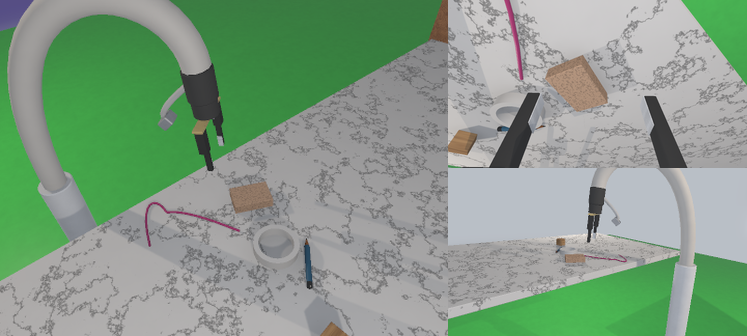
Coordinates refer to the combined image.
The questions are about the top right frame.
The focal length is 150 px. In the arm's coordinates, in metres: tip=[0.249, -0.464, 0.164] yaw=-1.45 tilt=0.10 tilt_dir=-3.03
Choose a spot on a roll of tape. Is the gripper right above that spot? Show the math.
Roll of tape: at (509, 101)
Going straight down, the gripper lands at: (594, 35)
Gap right in the image ≈ -0.146 m
Gap up in the image ≈ -0.119 m
Image right, in the arm's axes = (cos(yaw), sin(yaw)) = (cos(-1.45), sin(-1.45)) = (0.121, -0.993)
Image up, in the arm's axes = (-sin(yaw), cos(yaw)) = (0.993, 0.121)
Move = gap right × image right + gap up × image up = -0.146 × (0.121, -0.993) + (-0.119) × (0.993, 0.121) = (-0.136, 0.131) m
Goal = tip + move = (0.249, -0.464) + (-0.136, 0.131) = (0.113, -0.333) m
Length of the move = √((-0.136)² + 0.131²) = 0.189 m
Lined up (within 0.02 m)? 0.189 ≥ 0.02, so no
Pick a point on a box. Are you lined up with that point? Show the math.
Box: at (577, 84)
Going straight down, the gripper lands at: (594, 35)
Gap right in the image ≈ -0.023 m
Gap up in the image ≈ -0.068 m
Image right, in the arm's axes = (cos(yaw), sin(yaw)) = (cos(-1.45), sin(-1.45)) = (0.121, -0.993)
Image up, in the arm's axes = (-sin(yaw), cos(yaw)) = (0.993, 0.121)
Move = gap right × image right + gap up × image up = -0.023 × (0.121, -0.993) + (-0.068) × (0.993, 0.121) = (-0.070, 0.015) m
Goal = tip + move = (0.249, -0.464) + (-0.070, 0.015) = (0.179, -0.449) m
Length of the move = √((-0.070)² + 0.015²) = 0.072 m
Lined up (within 0.02 m)? 0.072 ≥ 0.02, so no
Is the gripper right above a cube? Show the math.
Cube: at (462, 142)
Going straight down, the gripper lands at: (594, 35)
Gap right in the image ≈ -0.315 m
Gap up in the image ≈ -0.277 m
Image right, in the arm's axes = (cos(yaw), sin(yaw)) = (cos(-1.45), sin(-1.45)) = (0.121, -0.993)
Image up, in the arm's axes = (-sin(yaw), cos(yaw)) = (0.993, 0.121)
Move = gap right × image right + gap up × image up = -0.315 × (0.121, -0.993) + (-0.277) × (0.993, 0.121) = (-0.313, 0.279) m
Goal = tip + move = (0.249, -0.464) + (-0.313, 0.279) = (-0.064, -0.185) m
Length of the move = √((-0.313)² + 0.279²) = 0.419 m
Lined up (within 0.02 m)? 0.419 ≥ 0.02, so no
